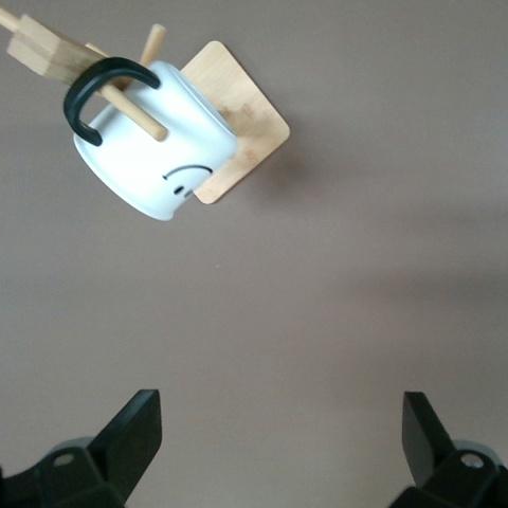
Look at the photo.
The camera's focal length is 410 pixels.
If I wanted my jaws lined up with the cup at (152, 174), how far would I slide sideways in centimetres?
=> 10 centimeters to the left
What is the depth gap between the gripper fingertips and the cup at (152, 174), along the approach direction only in centimetres?
=> 13 centimeters
does the gripper need to shift left to line up with the black loop handle at (112, 68)
Write 1 for yes and 0 for no.
=> 1
Along the approach direction, how far is the black loop handle at (112, 68) past the fingertips in centimetres?
=> 11 centimeters
Find how much the black loop handle at (112, 68) is above or below the end effector axis, per the wrist camera. [centimetres]
=> 17 centimeters up
on the wrist cam picture how far up or down is the cup at (152, 174) from where the fingers aim
[centimetres]
=> 11 centimeters up
